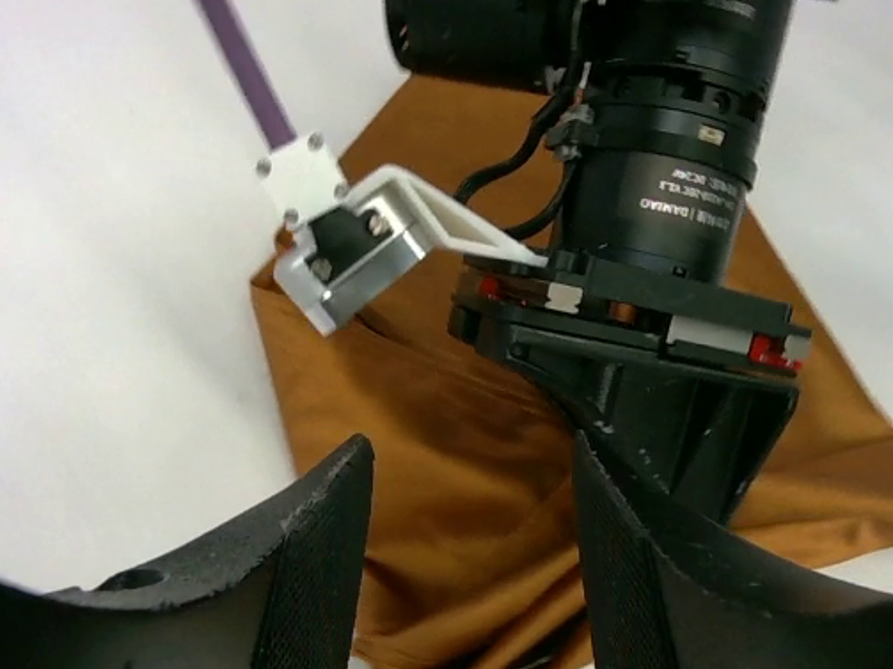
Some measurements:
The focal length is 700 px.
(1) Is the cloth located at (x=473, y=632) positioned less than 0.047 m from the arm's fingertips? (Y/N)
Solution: N
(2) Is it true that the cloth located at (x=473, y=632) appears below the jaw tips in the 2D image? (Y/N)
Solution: Y
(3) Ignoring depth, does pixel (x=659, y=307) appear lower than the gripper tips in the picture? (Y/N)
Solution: N
